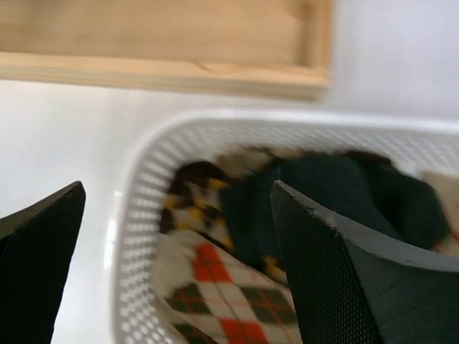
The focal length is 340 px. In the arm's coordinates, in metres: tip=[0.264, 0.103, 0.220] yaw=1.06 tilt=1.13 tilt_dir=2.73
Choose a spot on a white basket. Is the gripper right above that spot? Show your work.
White basket: pixel (420, 145)
Going straight down, the gripper lands at: (214, 207)
Gap right in the picture ≈ 0.171 m
Gap up in the picture ≈ 0.047 m
Picture right, in the arm's axes = (cos(yaw), sin(yaw)) = (cos(1.06), sin(1.06)) = (0.489, 0.872)
Picture up, in the arm's axes = (-sin(yaw), cos(yaw)) = (-0.872, 0.489)
Move = gap right * picture right + gap up * picture up = 0.171 * (0.489, 0.872) + 0.047 * (-0.872, 0.489) = (0.043, 0.172) m
New position = tip + move = (0.264, 0.103) + (0.043, 0.172) = (0.307, 0.275) m
Distance to move = sqrt(0.043^2 + 0.172^2) = 0.177 m
Lined up (within 0.02 m)? 0.177 >= 0.02, so no
